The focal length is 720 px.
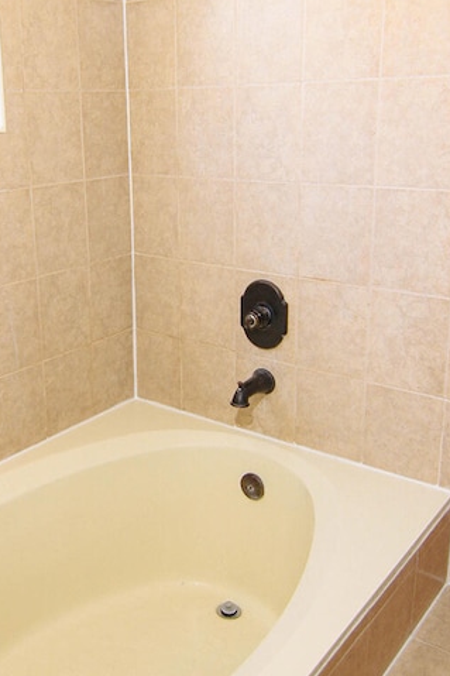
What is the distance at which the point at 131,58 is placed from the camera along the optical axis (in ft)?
7.60

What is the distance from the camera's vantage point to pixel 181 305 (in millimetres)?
2464

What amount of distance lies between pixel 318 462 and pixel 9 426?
0.95 meters

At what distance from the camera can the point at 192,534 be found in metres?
2.32

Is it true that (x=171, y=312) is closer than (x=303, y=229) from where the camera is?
No

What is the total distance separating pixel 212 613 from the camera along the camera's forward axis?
2188 millimetres

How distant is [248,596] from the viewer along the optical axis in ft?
7.35

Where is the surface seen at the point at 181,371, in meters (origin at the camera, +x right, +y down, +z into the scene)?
(-0.16, 0.12, 2.54)

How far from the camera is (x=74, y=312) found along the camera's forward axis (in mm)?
2336

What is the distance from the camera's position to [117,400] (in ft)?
8.59

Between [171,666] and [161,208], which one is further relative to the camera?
[161,208]

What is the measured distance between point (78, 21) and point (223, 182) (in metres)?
0.67

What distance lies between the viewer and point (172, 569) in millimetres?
2322

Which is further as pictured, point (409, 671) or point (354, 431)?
point (354, 431)

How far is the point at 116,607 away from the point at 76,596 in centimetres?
12

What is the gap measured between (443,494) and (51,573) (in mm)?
1123

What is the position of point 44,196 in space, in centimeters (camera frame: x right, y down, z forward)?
(-55, -43, 214)

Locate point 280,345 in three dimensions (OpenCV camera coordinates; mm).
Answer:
(165, 18, 2267)

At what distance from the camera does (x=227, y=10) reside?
6.81 ft

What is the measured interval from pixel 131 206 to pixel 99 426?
769 mm

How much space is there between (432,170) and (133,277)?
3.67ft
